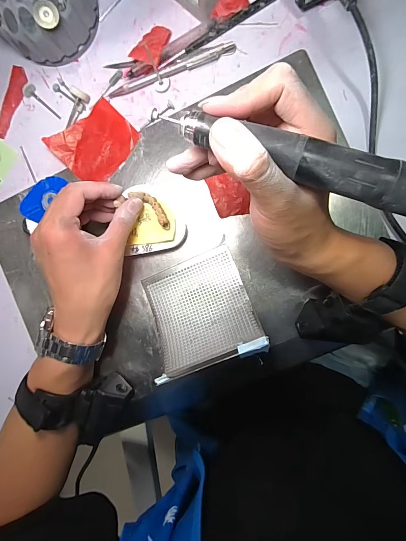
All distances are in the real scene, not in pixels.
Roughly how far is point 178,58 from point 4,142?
0.713 ft

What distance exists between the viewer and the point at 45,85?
1.112ft

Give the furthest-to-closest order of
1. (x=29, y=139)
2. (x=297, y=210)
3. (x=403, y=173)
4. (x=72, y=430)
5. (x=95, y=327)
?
(x=29, y=139), (x=72, y=430), (x=95, y=327), (x=297, y=210), (x=403, y=173)

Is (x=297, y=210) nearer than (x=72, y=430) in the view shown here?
Yes

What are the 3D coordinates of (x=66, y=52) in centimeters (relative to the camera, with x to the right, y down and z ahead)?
(-14.4, -23.1, 32.1)

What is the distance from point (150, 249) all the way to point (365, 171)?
211 millimetres

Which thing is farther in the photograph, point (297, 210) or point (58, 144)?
point (58, 144)

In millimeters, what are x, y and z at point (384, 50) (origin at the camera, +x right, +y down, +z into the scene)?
(178, -216, 296)

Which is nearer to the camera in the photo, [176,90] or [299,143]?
[299,143]

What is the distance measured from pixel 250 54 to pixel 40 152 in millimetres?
251

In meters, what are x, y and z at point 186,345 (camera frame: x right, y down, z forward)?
(-0.015, 0.072, 0.289)

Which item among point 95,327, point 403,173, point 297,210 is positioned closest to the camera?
point 403,173

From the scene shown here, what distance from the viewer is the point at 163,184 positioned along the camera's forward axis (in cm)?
33.3

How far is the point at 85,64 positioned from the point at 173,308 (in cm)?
28.6

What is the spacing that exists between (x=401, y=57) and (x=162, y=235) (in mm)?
291

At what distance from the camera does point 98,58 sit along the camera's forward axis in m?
0.334

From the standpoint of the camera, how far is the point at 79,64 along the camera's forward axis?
0.335 meters

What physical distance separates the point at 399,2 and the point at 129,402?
488mm

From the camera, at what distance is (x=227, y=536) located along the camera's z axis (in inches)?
19.45

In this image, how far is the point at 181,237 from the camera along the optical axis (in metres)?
0.312

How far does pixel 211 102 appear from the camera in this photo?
0.170m

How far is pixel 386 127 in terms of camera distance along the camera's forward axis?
11.74 inches

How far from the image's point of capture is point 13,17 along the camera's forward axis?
0.283 metres
